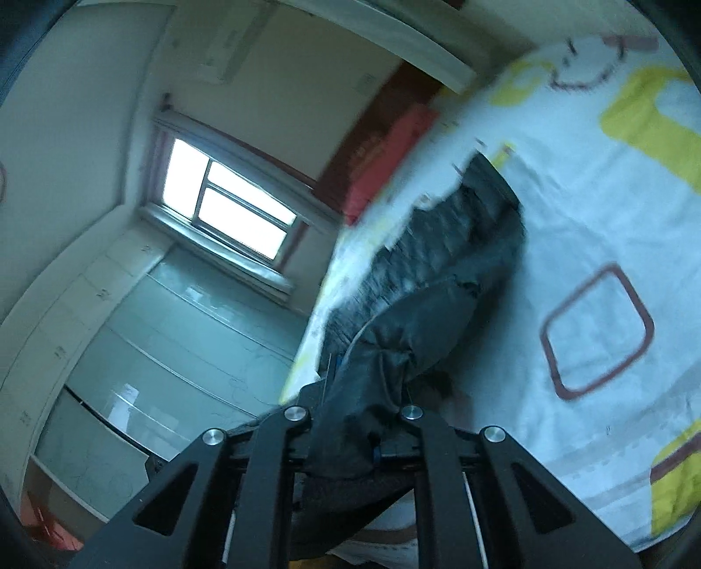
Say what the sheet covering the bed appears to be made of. printed fabric
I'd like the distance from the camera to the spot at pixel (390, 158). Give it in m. 1.39 metres.
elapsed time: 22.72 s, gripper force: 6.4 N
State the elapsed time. 22.72 s
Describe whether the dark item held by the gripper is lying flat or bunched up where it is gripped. bunched up
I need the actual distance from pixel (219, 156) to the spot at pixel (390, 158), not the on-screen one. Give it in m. 1.46 metres.
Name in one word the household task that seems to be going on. folding
